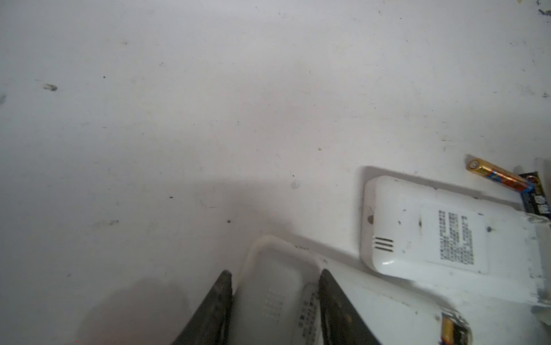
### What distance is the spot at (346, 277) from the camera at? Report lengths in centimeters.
Maybe 9.9 cm.

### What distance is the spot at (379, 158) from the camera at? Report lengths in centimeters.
Maybe 13.4 cm.

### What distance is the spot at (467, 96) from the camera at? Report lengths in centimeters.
Maybe 16.1 cm.

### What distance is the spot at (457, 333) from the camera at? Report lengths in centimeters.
Maybe 10.0 cm.

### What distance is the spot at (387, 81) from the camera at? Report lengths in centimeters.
Maybe 15.2 cm.

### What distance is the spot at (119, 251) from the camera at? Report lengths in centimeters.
Maybe 10.0 cm.

